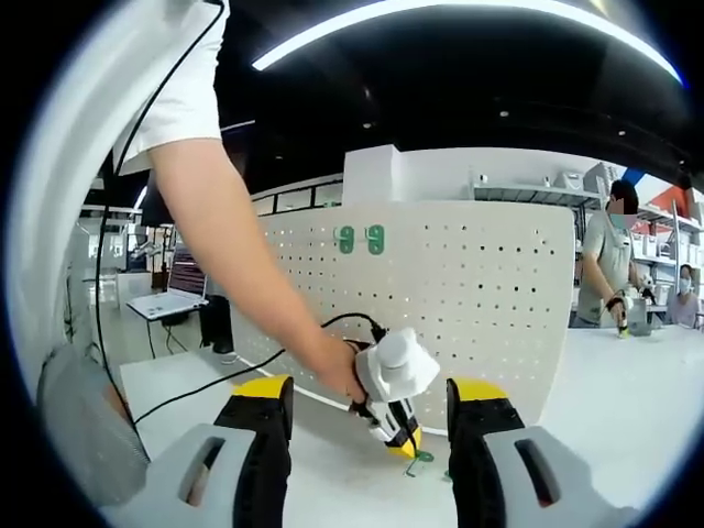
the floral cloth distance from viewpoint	Floral cloth not found.
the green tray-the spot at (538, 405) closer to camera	Green tray not visible.
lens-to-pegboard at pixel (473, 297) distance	29.0 cm.
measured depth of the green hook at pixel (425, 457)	24.2 cm.
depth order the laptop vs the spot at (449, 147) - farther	The spot at (449, 147).
